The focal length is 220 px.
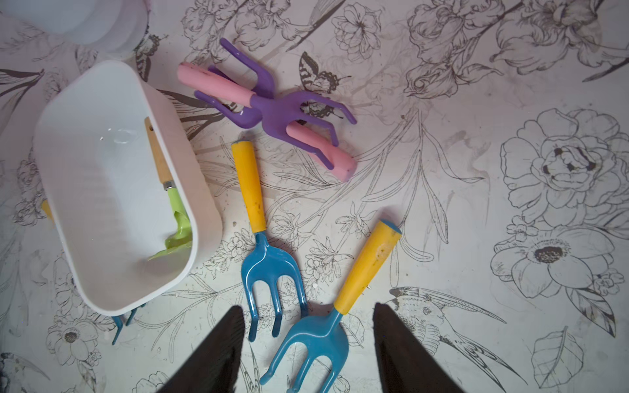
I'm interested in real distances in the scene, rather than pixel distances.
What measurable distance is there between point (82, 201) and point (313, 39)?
0.338 m

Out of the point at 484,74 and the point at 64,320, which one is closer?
the point at 484,74

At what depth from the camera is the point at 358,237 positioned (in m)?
0.248

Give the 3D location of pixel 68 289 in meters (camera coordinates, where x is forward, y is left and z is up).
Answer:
(0.329, 0.359, -0.134)

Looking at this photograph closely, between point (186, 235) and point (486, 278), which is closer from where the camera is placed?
point (486, 278)

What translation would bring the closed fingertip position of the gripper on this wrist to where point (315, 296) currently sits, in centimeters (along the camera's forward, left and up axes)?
(16.2, -0.7, -6.2)

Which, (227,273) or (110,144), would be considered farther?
(110,144)

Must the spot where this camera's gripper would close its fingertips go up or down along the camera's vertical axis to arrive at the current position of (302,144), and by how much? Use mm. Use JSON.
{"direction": "up", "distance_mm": 95}

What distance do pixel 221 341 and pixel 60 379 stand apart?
18.64 inches

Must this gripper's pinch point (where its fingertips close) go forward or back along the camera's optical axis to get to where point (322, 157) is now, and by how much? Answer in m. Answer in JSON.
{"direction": "forward", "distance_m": 0.125}

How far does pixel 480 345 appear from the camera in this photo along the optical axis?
8.75 inches

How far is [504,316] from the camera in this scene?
0.219 m

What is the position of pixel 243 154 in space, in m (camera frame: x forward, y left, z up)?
(0.252, 0.074, 0.040)

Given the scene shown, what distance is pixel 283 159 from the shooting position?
26.7 cm

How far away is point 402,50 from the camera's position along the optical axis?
243mm

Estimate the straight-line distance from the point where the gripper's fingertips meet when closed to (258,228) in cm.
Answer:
17.0

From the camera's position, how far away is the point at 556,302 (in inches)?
8.29

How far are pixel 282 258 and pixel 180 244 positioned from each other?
138mm

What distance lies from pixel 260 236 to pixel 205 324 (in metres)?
0.137

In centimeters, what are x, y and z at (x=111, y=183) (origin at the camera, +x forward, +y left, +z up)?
(31.7, 28.3, 1.2)

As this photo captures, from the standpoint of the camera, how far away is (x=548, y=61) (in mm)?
216

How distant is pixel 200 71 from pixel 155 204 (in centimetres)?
17.3

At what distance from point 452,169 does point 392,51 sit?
137 mm

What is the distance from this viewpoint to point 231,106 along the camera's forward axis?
0.927 feet

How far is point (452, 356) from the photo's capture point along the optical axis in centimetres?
22.7
